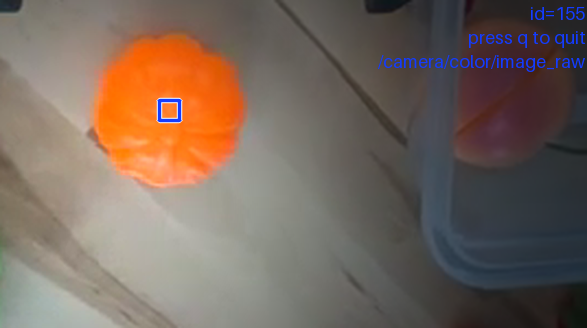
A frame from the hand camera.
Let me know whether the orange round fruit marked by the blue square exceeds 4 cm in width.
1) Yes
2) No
1
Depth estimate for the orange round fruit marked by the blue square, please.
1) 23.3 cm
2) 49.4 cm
1
